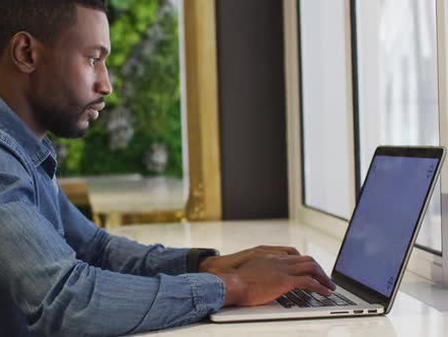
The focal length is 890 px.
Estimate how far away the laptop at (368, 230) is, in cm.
130.8
